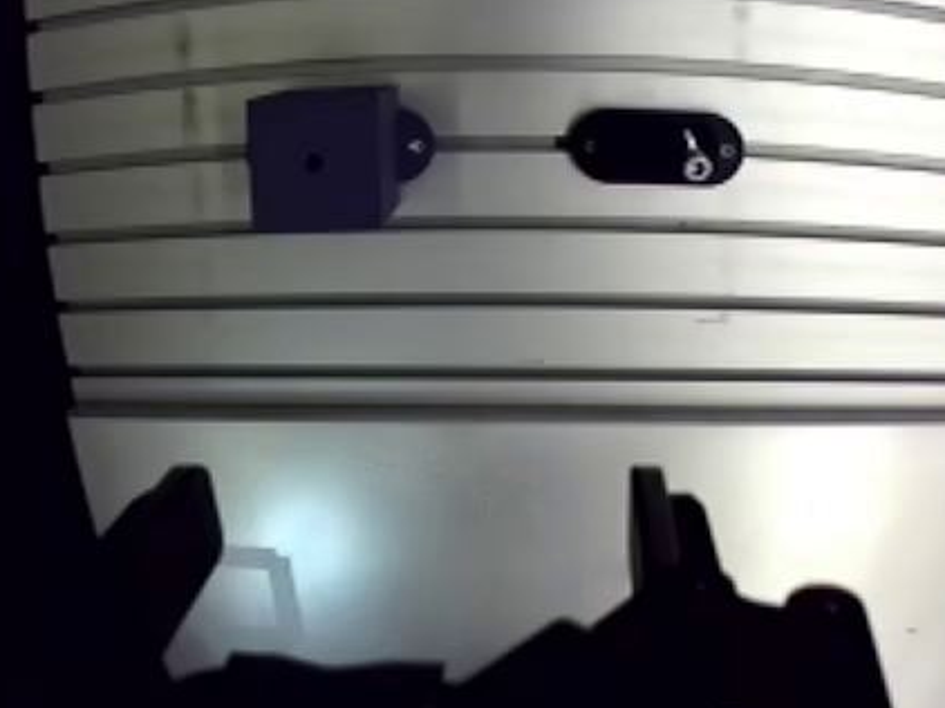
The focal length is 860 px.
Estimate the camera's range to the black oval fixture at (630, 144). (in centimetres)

49.4 centimetres.

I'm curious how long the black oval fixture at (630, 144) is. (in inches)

4.3 inches.

